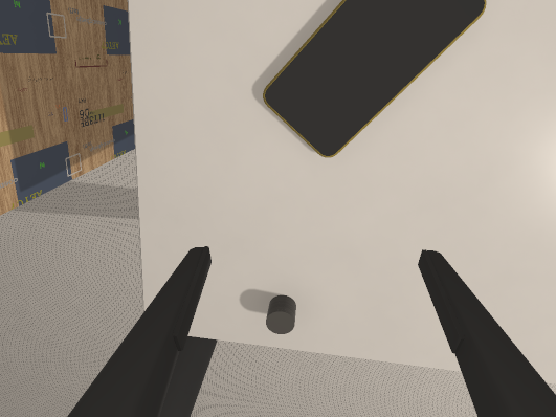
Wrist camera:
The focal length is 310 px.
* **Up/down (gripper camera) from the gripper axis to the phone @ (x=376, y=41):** Up.
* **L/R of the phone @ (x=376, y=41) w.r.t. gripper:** Right.
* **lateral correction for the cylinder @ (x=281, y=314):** Left.
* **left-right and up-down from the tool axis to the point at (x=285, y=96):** 19 mm to the left; 13 mm up.
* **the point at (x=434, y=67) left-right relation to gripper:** Right.
